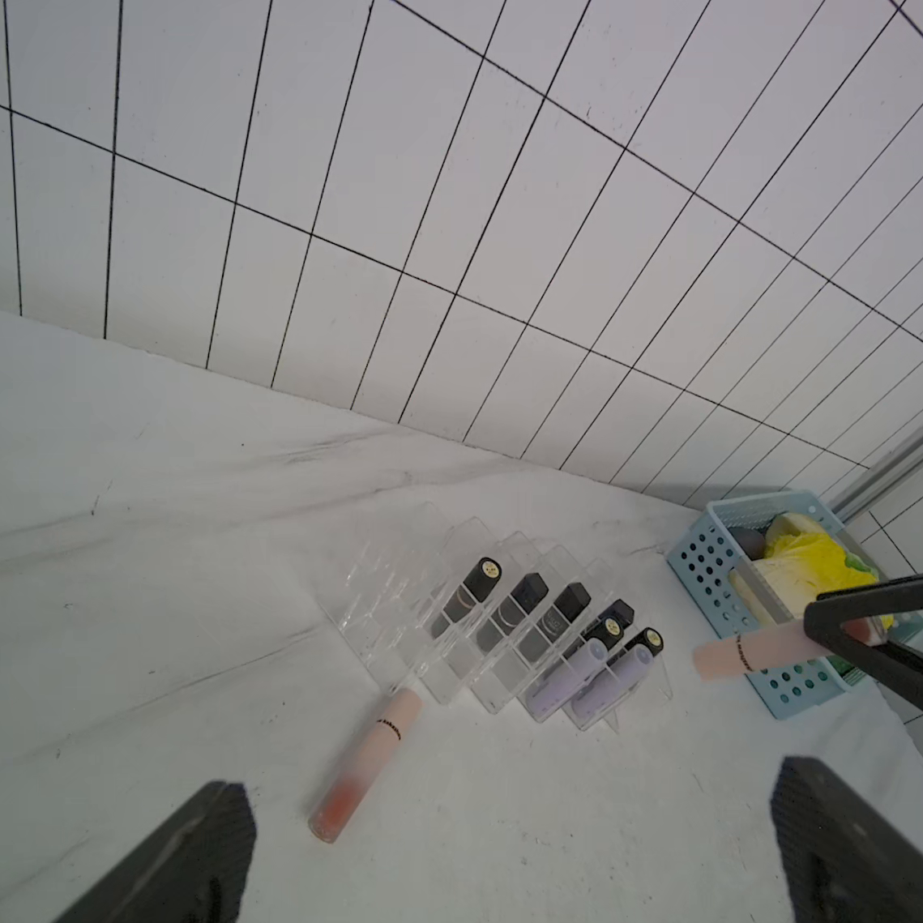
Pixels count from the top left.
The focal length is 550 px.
[request] Should the hand be moved left or right to match up with the frosted pink tube seen at (381, 741)? Answer in a sentence.
[reply] For the frosted pink tube seen at (381, 741), it's left.
[request] How far forward, along the gripper's axis, is the frosted pink tube seen at (381, 741) from the tips of the jaws (centimeters)? Tell me briefly.
[reply] 16.8 cm more.
